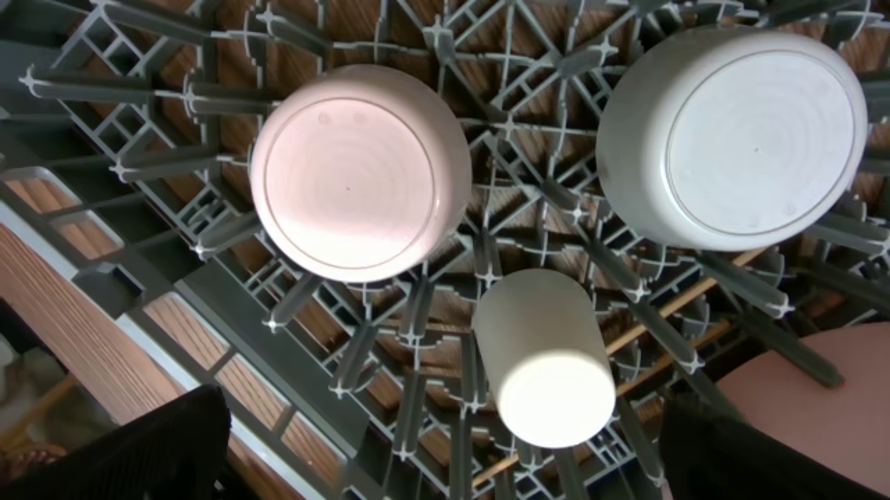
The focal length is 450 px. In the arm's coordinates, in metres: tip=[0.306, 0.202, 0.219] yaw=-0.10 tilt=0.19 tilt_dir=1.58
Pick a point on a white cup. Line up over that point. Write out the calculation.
White cup: at (536, 328)
Where the gripper would land: (450, 243)
Error right in the picture: about 0.043 m
Error up in the picture: about -0.039 m
Picture right, in the arm's axes = (cos(yaw), sin(yaw)) = (cos(-0.10), sin(-0.10)) = (0.995, -0.100)
Picture up, in the arm's axes = (-sin(yaw), cos(yaw)) = (0.100, 0.995)
Move = error right * picture right + error up * picture up = 0.043 * (0.995, -0.100) + (-0.039) * (0.100, 0.995) = (0.039, -0.043) m
New position = tip + move = (0.306, 0.202) + (0.039, -0.043) = (0.345, 0.159) m
Distance to move = sqrt(0.039^2 + (-0.043)^2) = 0.058 m
Lined up before the move (within 0.02 m)? 0.058 >= 0.02, so no
